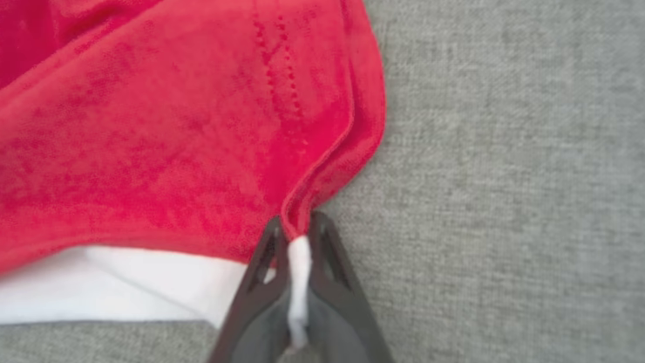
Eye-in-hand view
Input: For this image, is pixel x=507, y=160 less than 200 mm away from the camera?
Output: yes
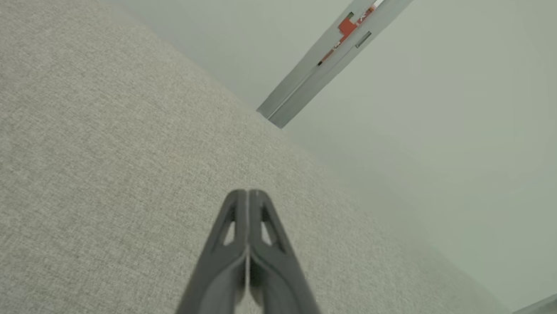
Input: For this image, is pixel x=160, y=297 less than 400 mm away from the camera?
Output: yes
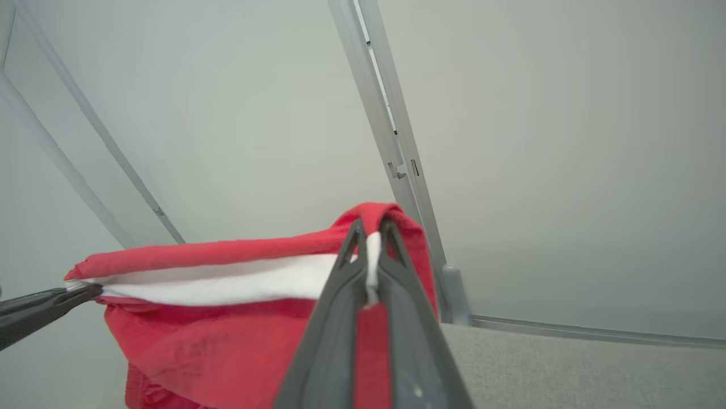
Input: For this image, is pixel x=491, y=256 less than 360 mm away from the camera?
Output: no
